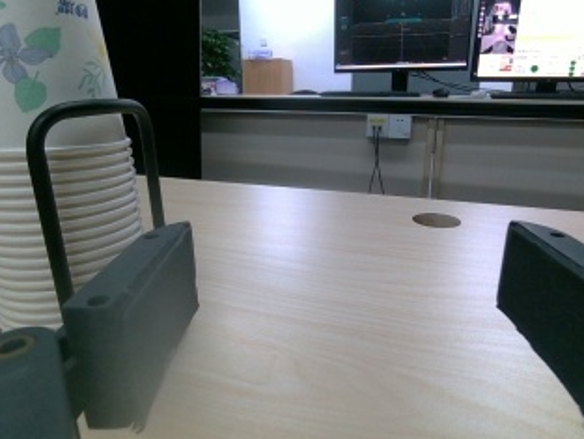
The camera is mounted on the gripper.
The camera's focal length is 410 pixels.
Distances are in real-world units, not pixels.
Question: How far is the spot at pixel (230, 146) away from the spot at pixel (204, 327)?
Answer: 1625mm

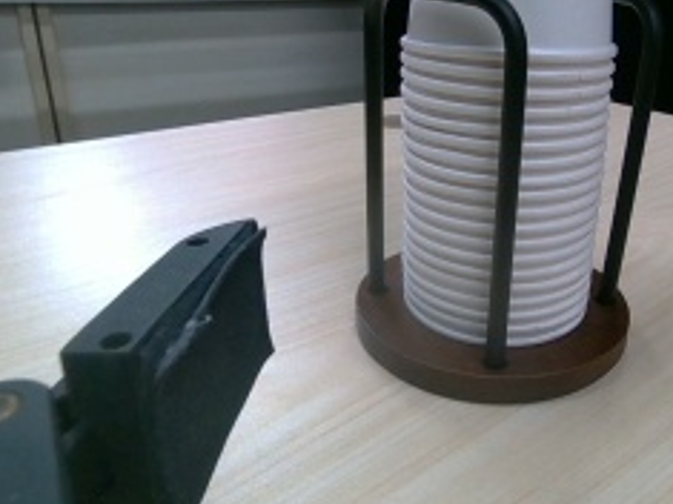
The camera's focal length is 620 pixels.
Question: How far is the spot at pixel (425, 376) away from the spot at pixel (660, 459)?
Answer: 77mm

